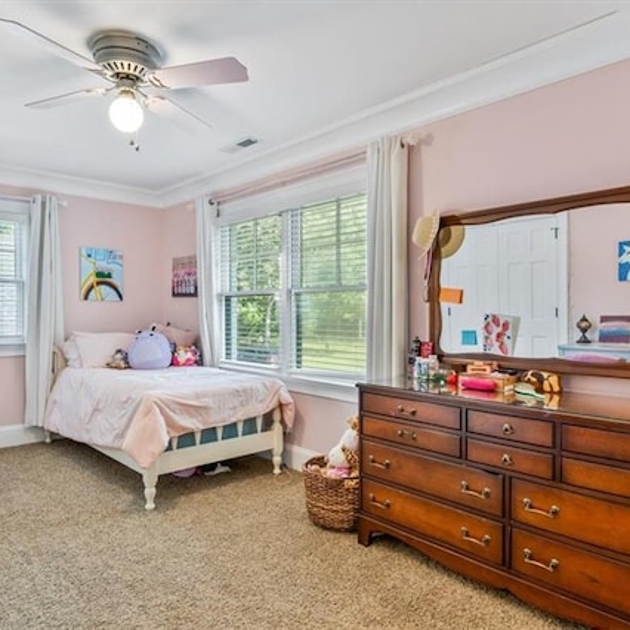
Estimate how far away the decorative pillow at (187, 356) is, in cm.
468.0
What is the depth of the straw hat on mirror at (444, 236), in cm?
293.8
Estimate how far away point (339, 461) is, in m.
2.930
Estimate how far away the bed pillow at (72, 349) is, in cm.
453.1
